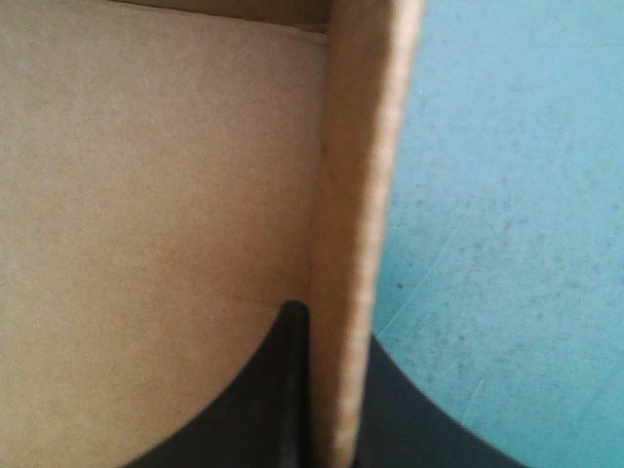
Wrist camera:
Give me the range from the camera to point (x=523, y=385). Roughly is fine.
0.19 metres

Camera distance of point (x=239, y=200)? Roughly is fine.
0.16 metres

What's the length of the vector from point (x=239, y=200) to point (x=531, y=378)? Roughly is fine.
0.13 metres

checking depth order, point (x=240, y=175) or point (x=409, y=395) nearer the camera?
point (x=409, y=395)

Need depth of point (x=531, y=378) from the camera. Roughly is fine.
0.19 metres

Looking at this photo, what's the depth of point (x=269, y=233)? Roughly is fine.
0.16 metres

